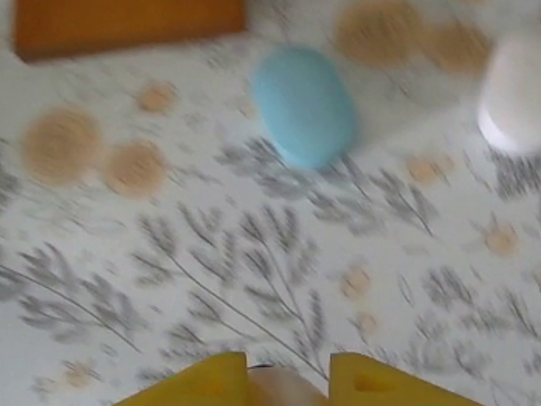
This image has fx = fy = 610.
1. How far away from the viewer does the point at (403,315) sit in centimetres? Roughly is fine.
The range from the camera to the point at (403,315) is 27 centimetres.
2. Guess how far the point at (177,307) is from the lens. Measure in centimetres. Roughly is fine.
The z-distance from the camera to the point at (177,307) is 28 centimetres.
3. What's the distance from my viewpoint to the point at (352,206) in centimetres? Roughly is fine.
Judging by eye, the point at (352,206) is 29 centimetres from the camera.
